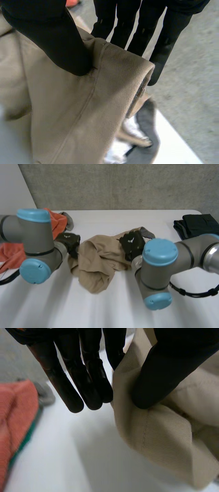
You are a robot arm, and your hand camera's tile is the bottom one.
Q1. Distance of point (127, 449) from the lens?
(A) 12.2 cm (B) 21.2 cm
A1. B

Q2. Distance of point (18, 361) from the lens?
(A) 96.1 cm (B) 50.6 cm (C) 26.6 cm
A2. B

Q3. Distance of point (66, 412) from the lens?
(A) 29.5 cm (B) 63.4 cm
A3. A

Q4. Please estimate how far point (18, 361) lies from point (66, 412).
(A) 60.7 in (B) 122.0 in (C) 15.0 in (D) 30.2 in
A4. C

